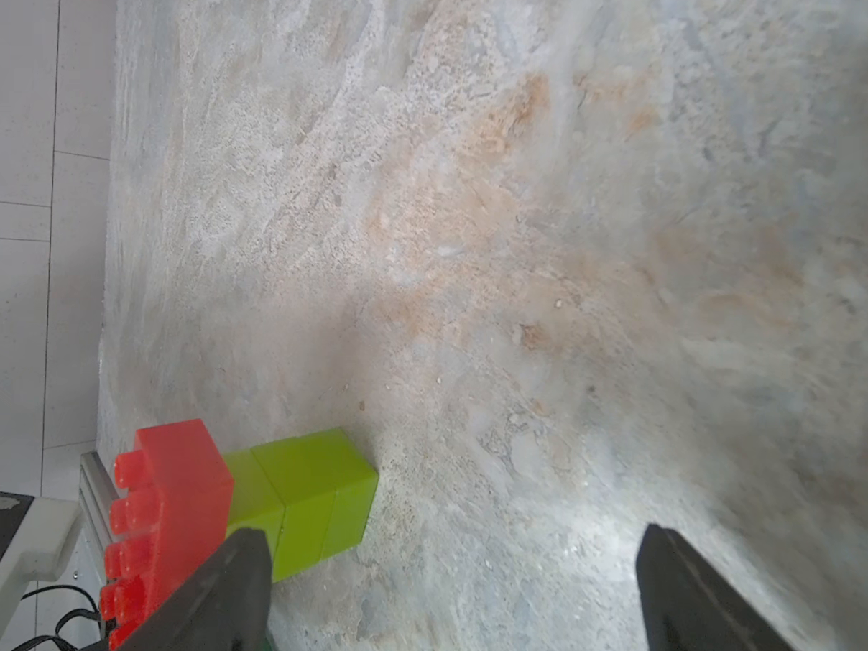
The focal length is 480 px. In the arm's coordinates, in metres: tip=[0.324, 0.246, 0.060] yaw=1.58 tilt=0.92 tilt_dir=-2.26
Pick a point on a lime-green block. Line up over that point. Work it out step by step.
Lime-green block: at (258, 508)
Spot straight below the gripper: (578, 487)
Offset right in the picture ≈ -0.094 m
Offset up in the picture ≈ -0.018 m
Picture right, in the arm's axes = (cos(yaw), sin(yaw)) = (cos(1.58), sin(1.58)) = (-0.009, 1.000)
Picture up, in the arm's axes = (-sin(yaw), cos(yaw)) = (-1.000, -0.009)
Move = offset right × picture right + offset up × picture up = -0.094 × (-0.009, 1.000) + (-0.018) × (-1.000, -0.009) = (0.019, -0.094) m
New position = tip + move = (0.324, 0.246) + (0.019, -0.094) = (0.343, 0.152) m
Length of the move = √(0.019² + (-0.094)²) = 0.096 m
Lined up before the move (within 0.02 m)? 0.096 ≥ 0.02, so no
